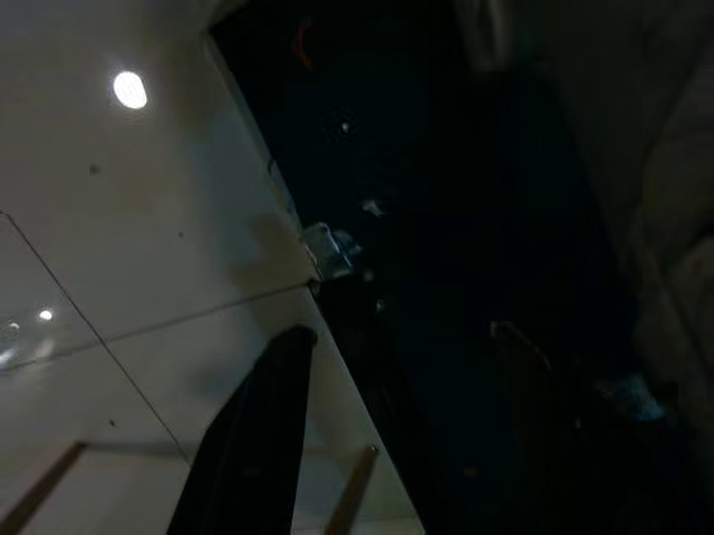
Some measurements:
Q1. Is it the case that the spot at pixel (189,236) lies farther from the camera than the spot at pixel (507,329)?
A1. yes

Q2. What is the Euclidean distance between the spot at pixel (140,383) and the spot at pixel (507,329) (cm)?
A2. approximately 104.7 centimeters

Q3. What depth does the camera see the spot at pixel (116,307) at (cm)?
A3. approximately 89.0 centimeters

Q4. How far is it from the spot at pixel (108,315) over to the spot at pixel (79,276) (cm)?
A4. approximately 9.3 centimeters

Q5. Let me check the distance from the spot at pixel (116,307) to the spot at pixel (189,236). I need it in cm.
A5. approximately 22.1 centimeters

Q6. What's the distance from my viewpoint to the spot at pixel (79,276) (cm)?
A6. approximately 87.5 centimeters

